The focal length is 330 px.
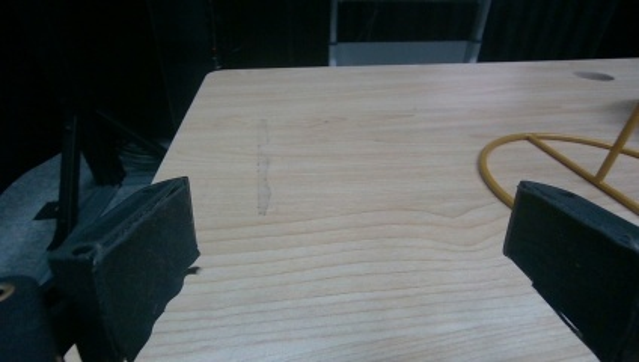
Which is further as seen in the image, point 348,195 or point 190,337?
point 348,195

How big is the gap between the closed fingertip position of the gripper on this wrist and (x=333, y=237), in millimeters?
85

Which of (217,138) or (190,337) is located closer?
(190,337)

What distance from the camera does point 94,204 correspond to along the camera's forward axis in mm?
1072

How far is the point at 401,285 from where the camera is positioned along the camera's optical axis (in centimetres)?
16.5

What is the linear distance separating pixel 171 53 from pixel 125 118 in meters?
0.303

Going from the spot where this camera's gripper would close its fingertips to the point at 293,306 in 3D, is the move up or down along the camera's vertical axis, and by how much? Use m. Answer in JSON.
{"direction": "down", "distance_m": 0.052}

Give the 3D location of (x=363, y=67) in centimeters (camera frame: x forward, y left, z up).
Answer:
(50.2, -6.8, 17.6)

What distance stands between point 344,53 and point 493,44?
1103 mm

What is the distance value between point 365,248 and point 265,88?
0.976ft

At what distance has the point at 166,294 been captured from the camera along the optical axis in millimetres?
76

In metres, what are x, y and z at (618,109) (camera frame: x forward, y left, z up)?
(0.366, -0.337, 0.081)

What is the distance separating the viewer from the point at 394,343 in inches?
5.52

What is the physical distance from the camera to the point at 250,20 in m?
1.650

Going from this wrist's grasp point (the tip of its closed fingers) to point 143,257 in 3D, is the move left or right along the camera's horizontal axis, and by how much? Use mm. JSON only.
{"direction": "left", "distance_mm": 46}

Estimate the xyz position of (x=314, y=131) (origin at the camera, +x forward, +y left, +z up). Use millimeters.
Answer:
(312, 5, 47)

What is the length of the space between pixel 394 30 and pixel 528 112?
1.594m

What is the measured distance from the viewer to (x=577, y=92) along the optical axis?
0.411 m

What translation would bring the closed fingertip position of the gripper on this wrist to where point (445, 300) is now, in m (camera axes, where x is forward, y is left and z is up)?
(0.044, -0.051, -0.050)

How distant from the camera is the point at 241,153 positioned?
27.9 cm

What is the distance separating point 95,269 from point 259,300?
0.112 meters

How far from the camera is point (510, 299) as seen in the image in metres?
0.158

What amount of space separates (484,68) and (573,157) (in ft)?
0.919

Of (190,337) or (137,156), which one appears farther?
(137,156)

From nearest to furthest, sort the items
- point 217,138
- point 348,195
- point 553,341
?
point 553,341, point 348,195, point 217,138

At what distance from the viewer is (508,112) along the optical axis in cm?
35.7

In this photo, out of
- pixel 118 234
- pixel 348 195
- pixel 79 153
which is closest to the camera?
pixel 118 234
